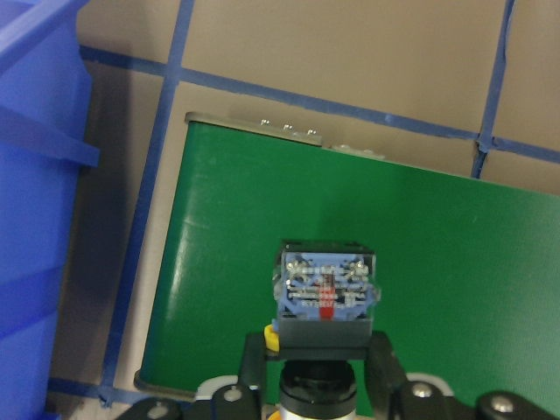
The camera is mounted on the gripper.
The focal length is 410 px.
| the spot at pixel (306, 78)-the spot at pixel (7, 114) closer to camera | the spot at pixel (7, 114) |
| the spot at pixel (375, 97)/the spot at pixel (362, 309) closer to camera | the spot at pixel (362, 309) |
| depth of the spot at pixel (307, 287) | 0.144 m |
| larger camera distance the spot at pixel (132, 161) or the spot at pixel (316, 389) | the spot at pixel (132, 161) |
| distance from the spot at pixel (362, 309) to the spot at pixel (306, 78) | 0.213 m |
